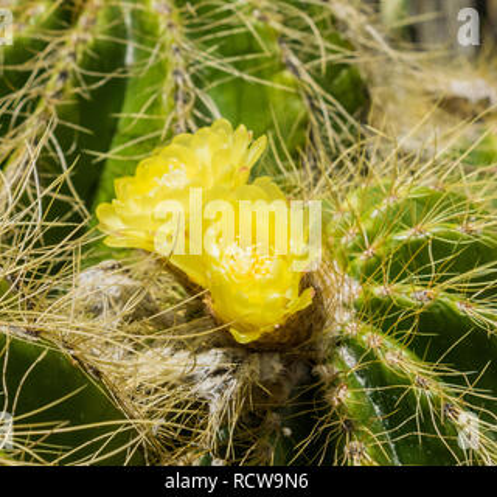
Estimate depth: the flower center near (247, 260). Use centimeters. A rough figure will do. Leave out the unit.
45

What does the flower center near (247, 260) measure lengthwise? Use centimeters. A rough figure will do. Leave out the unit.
2

